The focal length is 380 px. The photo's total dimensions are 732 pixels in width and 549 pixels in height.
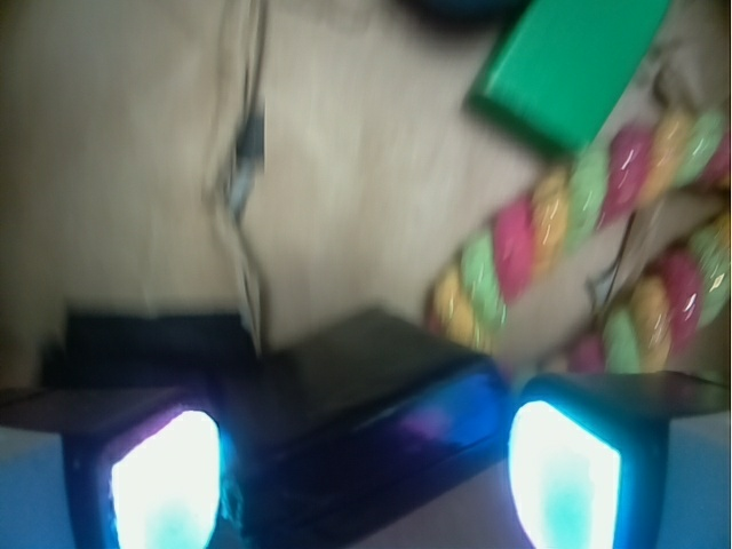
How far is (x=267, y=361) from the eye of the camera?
95 millimetres

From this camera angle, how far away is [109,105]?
8.6 centimetres

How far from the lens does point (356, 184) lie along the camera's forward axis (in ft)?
0.308

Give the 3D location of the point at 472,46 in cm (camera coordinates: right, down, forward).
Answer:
(3.1, -5.8, 9.1)

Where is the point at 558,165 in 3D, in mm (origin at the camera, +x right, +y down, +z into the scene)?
(54, -29, 93)

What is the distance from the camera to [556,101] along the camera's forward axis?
8.3cm

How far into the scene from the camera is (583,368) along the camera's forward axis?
0.307 ft

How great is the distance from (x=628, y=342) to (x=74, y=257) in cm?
14.0

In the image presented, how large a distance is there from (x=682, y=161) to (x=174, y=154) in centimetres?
12.1

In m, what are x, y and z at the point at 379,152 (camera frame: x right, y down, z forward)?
(0.008, -0.032, 0.093)

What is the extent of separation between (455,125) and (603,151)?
3.6 centimetres

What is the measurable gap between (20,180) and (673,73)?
0.174 m

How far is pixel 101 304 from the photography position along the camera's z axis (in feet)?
0.304

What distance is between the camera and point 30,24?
8.2 cm

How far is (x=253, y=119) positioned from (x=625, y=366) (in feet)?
0.360

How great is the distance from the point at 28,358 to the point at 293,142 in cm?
9.0

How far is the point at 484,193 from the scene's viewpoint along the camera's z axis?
97 mm

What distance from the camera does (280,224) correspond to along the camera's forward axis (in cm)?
9.4
